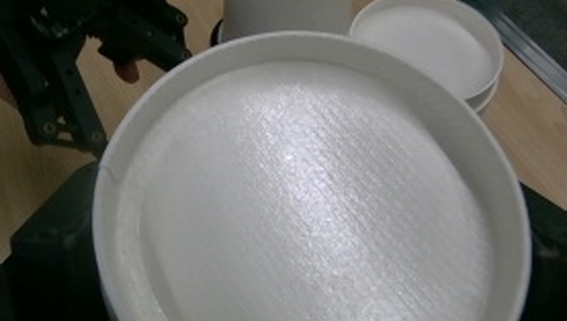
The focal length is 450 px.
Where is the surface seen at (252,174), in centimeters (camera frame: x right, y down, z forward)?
(-0.6, 0.3, 7.9)

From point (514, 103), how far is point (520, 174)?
8.2cm

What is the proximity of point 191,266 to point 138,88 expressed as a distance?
1.327 ft

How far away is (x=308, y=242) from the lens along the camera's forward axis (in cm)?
7.5

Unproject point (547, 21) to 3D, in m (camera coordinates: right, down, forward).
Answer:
(0.791, -0.420, 1.402)

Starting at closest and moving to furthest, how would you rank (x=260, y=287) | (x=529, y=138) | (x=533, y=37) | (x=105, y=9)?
1. (x=260, y=287)
2. (x=105, y=9)
3. (x=529, y=138)
4. (x=533, y=37)

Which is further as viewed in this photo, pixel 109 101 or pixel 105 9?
pixel 109 101

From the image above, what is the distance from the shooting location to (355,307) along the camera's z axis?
71 mm

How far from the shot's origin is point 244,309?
6.9 centimetres

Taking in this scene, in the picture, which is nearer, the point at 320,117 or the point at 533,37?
the point at 320,117

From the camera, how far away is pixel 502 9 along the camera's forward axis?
4.640 ft

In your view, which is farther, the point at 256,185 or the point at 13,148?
the point at 13,148

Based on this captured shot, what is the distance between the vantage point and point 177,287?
0.07 m

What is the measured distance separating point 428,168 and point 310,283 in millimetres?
31

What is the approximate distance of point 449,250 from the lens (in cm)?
7.7

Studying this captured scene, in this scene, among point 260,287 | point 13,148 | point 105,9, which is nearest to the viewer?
point 260,287

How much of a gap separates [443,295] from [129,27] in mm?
212

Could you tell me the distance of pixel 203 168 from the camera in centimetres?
7.9

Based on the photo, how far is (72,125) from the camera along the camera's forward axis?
0.714 ft

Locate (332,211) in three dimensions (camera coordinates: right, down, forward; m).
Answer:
(0.008, 0.009, 0.078)

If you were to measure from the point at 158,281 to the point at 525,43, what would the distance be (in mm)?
1511

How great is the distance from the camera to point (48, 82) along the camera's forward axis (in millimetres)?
214
